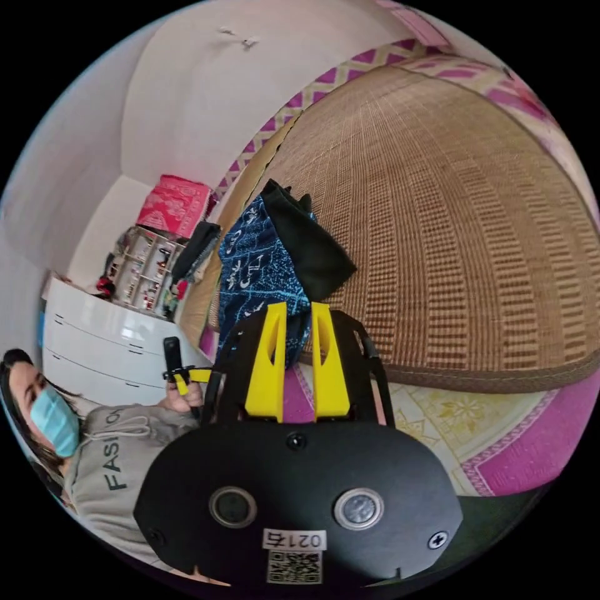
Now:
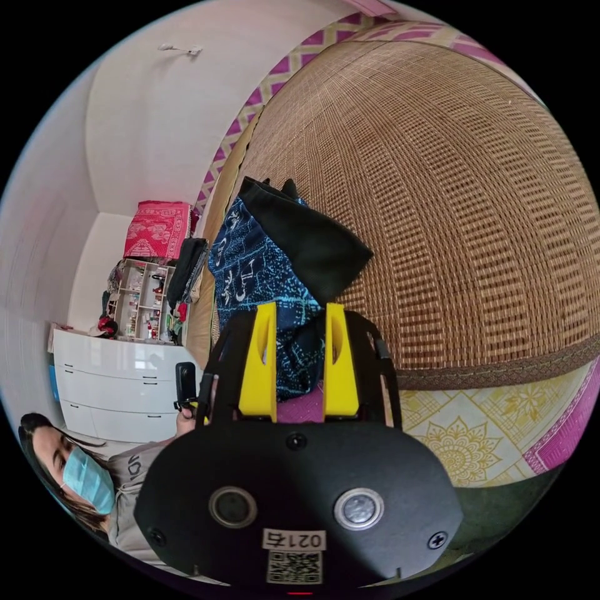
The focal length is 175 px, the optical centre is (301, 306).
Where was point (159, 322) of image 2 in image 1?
[156, 295]
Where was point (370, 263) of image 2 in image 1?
[353, 276]
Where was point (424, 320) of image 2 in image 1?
[382, 325]
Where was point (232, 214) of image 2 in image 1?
[251, 210]
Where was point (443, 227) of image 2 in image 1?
[413, 258]
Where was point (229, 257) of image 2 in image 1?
[240, 248]
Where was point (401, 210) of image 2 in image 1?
[385, 240]
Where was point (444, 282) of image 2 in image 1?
[403, 300]
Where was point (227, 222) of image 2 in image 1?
[244, 216]
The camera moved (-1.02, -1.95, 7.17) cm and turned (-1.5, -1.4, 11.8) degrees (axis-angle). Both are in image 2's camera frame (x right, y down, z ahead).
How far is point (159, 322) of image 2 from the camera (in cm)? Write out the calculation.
Match in image 1: (156, 295)
Lens distortion: too large to triangulate
Depth by eye ≈ 285.8 cm
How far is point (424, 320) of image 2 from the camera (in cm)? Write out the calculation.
Match in image 1: (382, 325)
Lens distortion: too large to triangulate
Depth by eye ≈ 17.1 cm
